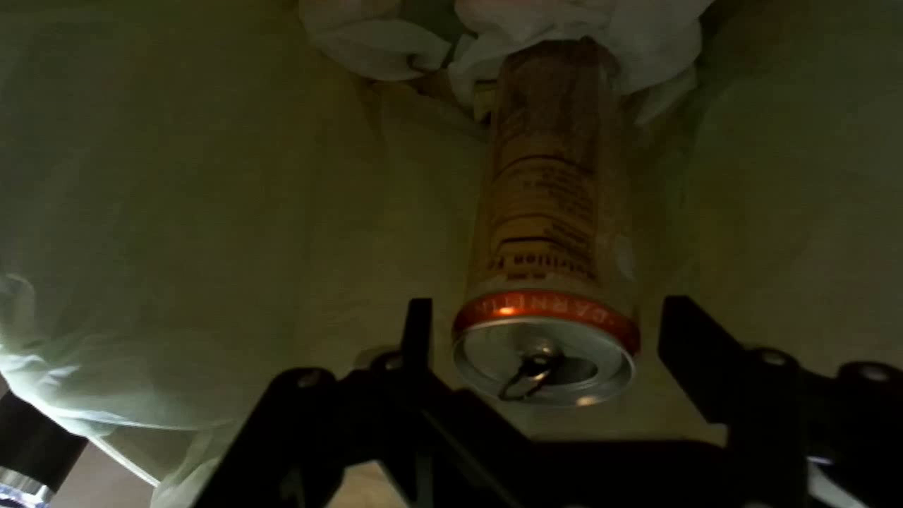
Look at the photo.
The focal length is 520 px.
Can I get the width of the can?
approximately 47 millimeters

